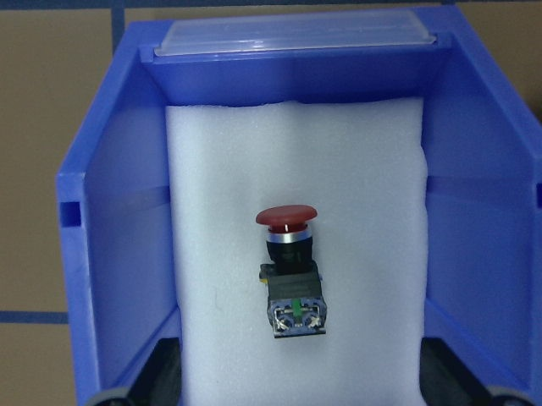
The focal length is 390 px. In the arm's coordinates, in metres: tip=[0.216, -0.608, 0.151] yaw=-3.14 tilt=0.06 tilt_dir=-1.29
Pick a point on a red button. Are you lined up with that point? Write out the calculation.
Red button: pixel (283, 219)
Where the gripper would land: (296, 290)
Gap right in the image ≈ -0.007 m
Gap up in the image ≈ 0.045 m
Image right, in the arm's axes = (cos(yaw), sin(yaw)) = (cos(-3.14), sin(-3.14)) = (-1.000, -0.002)
Image up, in the arm's axes = (-sin(yaw), cos(yaw)) = (0.002, -1.000)
Move = gap right × image right + gap up × image up = -0.007 × (-1.000, -0.002) + 0.045 × (0.002, -1.000) = (0.007, -0.045) m
Goal = tip + move = (0.216, -0.608) + (0.007, -0.045) = (0.223, -0.653) m
Distance to move = √(0.007² + (-0.045)²) = 0.046 m
Lined up (within 0.02 m)? 0.046 ≥ 0.02, so no
